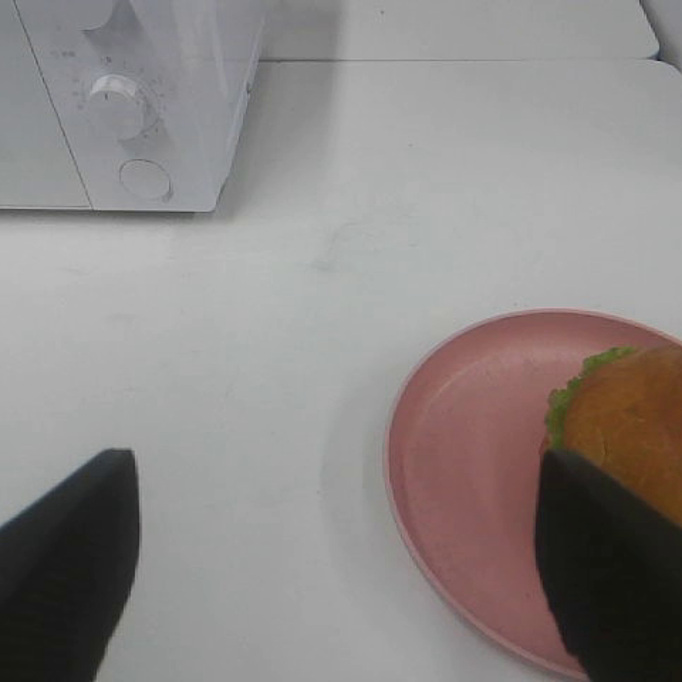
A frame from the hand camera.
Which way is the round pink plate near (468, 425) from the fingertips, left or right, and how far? right 7.8 cm
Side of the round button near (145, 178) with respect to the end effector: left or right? left
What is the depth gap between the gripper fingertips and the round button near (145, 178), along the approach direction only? roughly 40.5 cm
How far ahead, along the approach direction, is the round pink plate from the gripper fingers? roughly 25.0 cm
